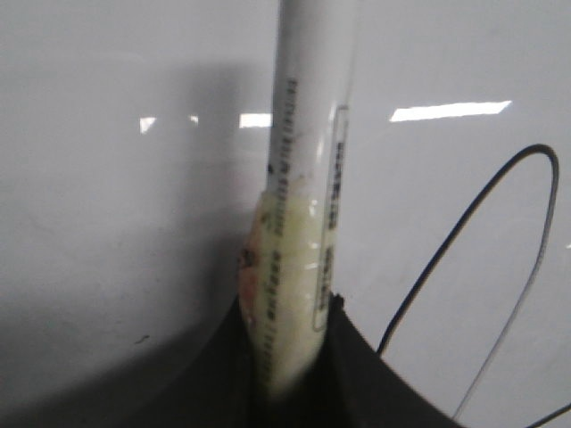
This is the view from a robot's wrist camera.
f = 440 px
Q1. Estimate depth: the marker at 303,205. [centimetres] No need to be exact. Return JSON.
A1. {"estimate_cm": 8}

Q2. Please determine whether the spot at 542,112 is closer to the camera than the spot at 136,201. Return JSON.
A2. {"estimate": false}

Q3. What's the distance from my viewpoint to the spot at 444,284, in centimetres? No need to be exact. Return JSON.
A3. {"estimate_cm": 15}

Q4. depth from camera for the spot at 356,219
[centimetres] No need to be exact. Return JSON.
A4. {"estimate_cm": 13}

